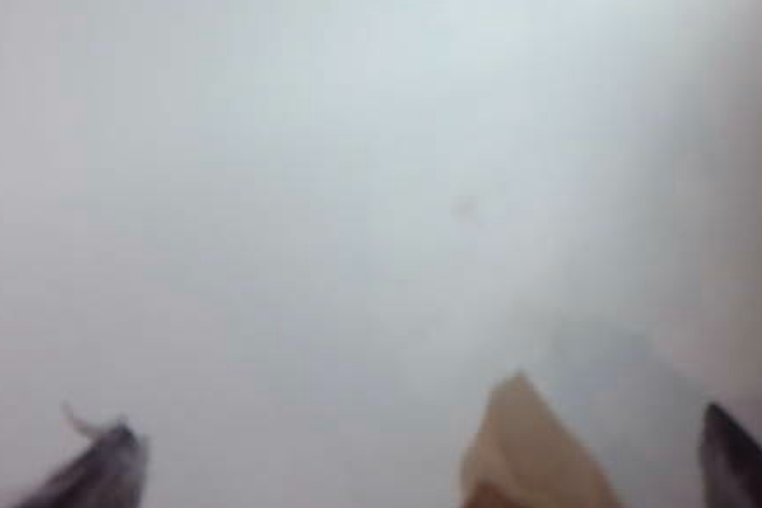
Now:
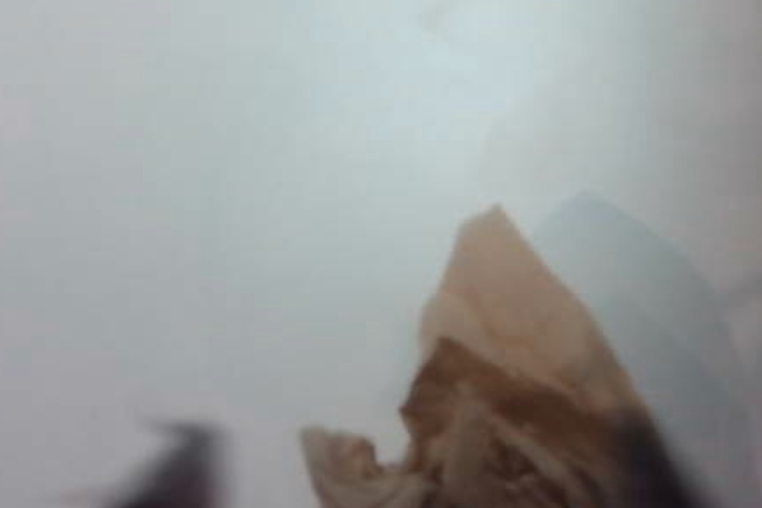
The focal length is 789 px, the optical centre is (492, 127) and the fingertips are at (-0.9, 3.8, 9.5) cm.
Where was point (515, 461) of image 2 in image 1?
out of view
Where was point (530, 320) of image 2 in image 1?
[549, 466]
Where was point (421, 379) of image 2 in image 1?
out of view
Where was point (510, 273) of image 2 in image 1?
[532, 427]
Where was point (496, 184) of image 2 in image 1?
[517, 349]
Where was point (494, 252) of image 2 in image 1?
[519, 409]
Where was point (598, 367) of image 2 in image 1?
[604, 507]
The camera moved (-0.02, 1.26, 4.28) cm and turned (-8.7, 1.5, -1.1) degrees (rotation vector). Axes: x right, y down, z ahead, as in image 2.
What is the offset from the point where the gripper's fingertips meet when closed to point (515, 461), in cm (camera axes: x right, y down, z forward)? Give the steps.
In image 1: out of view, so can't triangulate
Estimated depth ≈ 11.0 cm
Right of the camera = (x - centre x) × depth / focal length = (515 - 492) × 11.0 / 789 = 0.3 cm
Down from the camera = (y - centre y) × depth / focal length = (461 - 127) × 11.0 / 789 = 4.7 cm
Offset = (right, down, depth) - fingertips = (0.3, 4.7, 11.0) - (-0.9, 3.8, 9.5) = (1.2, 0.9, 1.5) cm
Between the fingers? maybe
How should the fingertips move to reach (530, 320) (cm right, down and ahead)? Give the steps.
In image 1: (549, 466)
Lens distortion: small, but the point shifts too little to triangulate reliably
Estimated depth ≈ 11.9 cm
Right of the camera = (x - centre x) × depth / focal length = (530 - 492) × 11.9 / 789 = 0.6 cm
Down from the camera = (y - centre y) × depth / focal length = (320 - 127) × 11.9 / 789 = 2.9 cm
Offset = (right, down, depth) - fingertips = (0.6, 2.9, 11.9) - (-0.9, 3.8, 9.5) = (1.5, -0.9, 2.4) cm
Between the fingers? no
